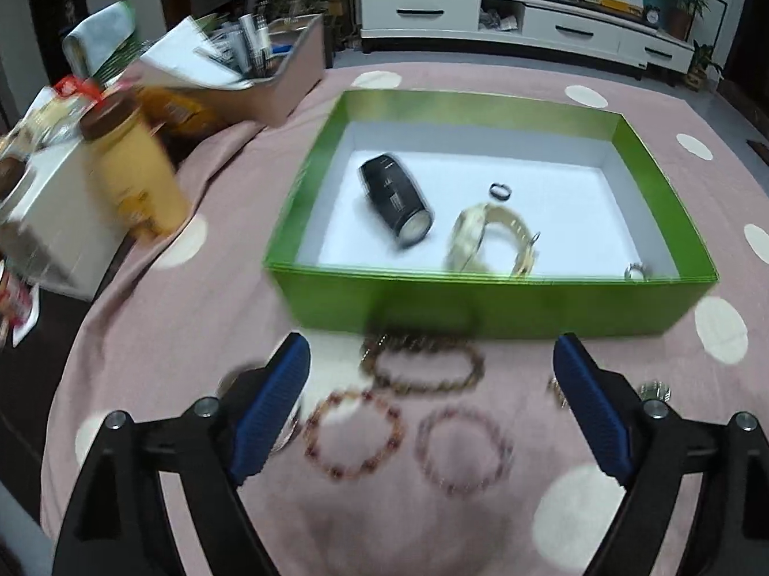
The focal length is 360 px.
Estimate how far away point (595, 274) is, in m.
0.263
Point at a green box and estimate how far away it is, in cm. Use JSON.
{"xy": [488, 305], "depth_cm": 18.8}
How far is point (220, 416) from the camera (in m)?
0.065
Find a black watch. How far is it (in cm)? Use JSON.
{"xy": [396, 200], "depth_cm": 25.1}
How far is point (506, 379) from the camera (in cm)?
20.9
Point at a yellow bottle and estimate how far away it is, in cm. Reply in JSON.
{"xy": [131, 175], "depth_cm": 21.5}
